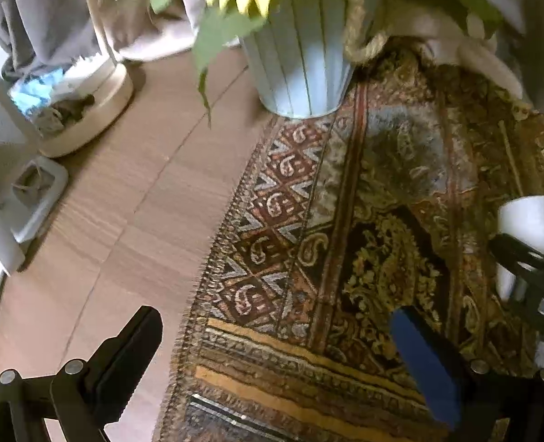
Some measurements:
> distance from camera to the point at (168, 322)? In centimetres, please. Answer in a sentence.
It's 18.3 centimetres away.
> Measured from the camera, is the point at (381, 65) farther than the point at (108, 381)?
Yes
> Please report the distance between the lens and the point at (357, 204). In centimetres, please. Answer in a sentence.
It's roughly 20.8 centimetres from the lens.
